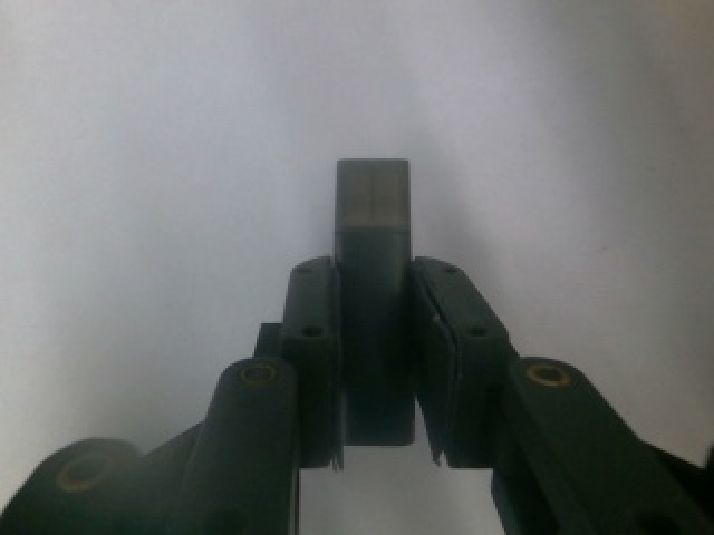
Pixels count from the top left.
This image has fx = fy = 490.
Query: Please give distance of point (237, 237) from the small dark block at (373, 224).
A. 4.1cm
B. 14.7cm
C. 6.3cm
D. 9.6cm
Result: C
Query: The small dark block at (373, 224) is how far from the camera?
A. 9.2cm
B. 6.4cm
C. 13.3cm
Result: A
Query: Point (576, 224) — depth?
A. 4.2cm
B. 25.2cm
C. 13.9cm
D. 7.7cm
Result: C
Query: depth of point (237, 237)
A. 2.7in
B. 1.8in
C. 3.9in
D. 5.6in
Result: D
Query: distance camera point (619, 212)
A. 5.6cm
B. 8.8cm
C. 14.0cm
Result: C
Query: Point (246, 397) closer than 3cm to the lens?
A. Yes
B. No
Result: B
